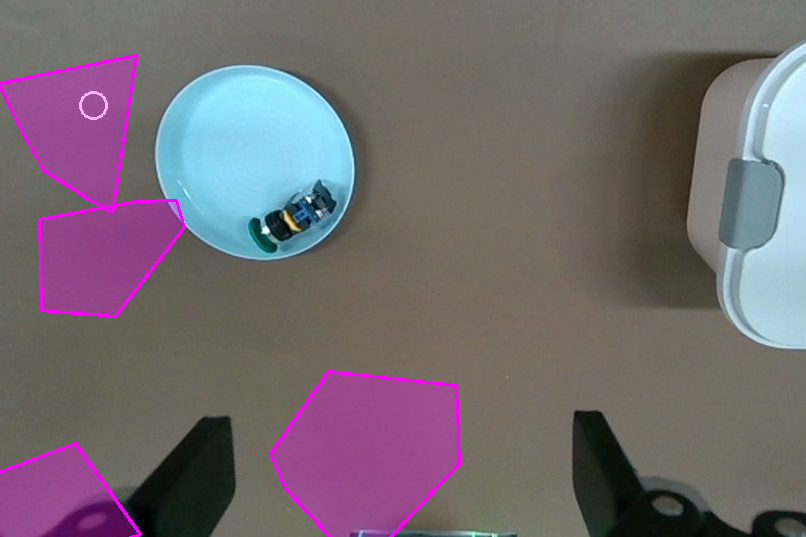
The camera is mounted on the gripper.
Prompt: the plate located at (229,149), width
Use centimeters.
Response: About 18.6 cm, judging by the image.

